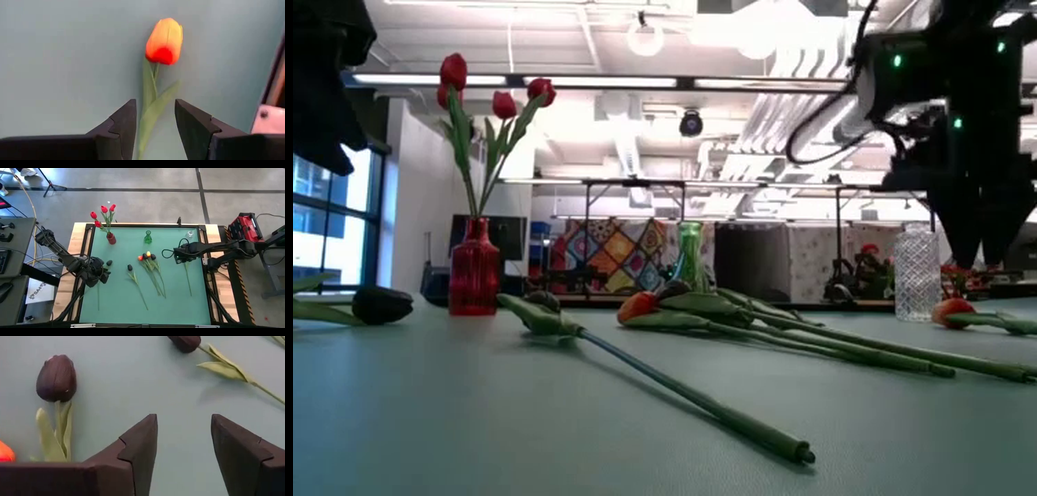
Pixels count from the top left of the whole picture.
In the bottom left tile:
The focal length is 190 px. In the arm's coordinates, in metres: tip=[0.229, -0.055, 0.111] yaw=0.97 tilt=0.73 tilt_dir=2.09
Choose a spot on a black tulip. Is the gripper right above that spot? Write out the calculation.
Black tulip: pixel (57, 378)
Where the gripper would land: (139, 436)
Gap right in the image ≈ -0.086 m
Gap up in the image ≈ 0.049 m
Image right, in the arm's axes = (cos(yaw), sin(yaw)) = (cos(0.97), sin(0.97)) = (0.565, 0.825)
Image up, in the arm's axes = (-sin(yaw), cos(yaw)) = (-0.825, 0.565)
Move = gap right · image right + gap up · image up = -0.086 · (0.565, 0.825) + 0.049 · (-0.825, 0.565) = (-0.089, -0.043) m
Goal = tip + move = (0.229, -0.055) + (-0.089, -0.043) = (0.140, -0.098) m
Length of the move = √((-0.089)² + (-0.043)²) = 0.099 m
Lined up (within 0.02 m)? 0.099 ≥ 0.02, so no
